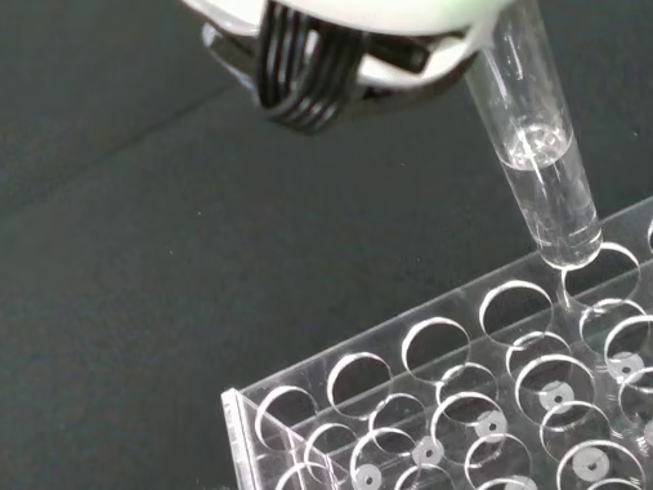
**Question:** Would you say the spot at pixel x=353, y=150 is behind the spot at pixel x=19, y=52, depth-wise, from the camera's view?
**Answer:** No

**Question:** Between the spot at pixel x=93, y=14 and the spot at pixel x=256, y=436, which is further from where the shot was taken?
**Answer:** The spot at pixel x=93, y=14

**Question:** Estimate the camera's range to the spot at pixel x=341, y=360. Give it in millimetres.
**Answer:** ~226 mm

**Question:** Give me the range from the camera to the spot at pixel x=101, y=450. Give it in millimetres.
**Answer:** ~335 mm

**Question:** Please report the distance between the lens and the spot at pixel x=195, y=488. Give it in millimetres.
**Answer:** ~307 mm

